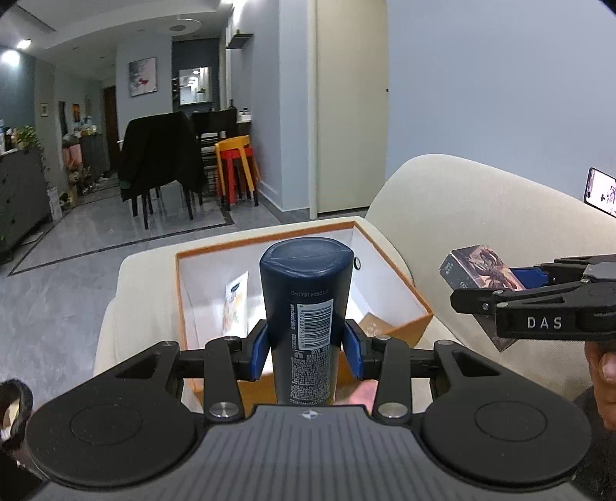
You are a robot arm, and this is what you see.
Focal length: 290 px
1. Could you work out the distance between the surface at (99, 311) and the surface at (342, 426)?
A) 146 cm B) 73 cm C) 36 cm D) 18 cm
A) 146 cm
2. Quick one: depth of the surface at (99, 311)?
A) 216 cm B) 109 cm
B) 109 cm
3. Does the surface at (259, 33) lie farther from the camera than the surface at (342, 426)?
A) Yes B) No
A) Yes
